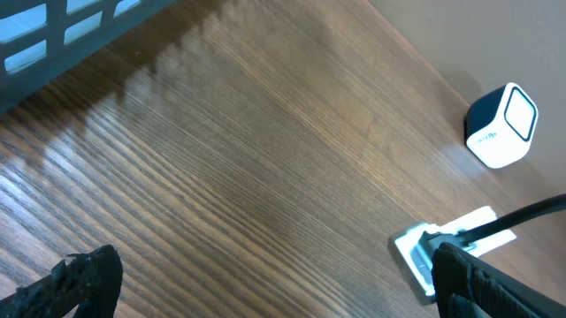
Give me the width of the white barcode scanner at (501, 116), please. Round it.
Roughly 14 centimeters.
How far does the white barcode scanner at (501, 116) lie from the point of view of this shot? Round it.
The white barcode scanner at (501, 116) sits about 46 centimeters away.
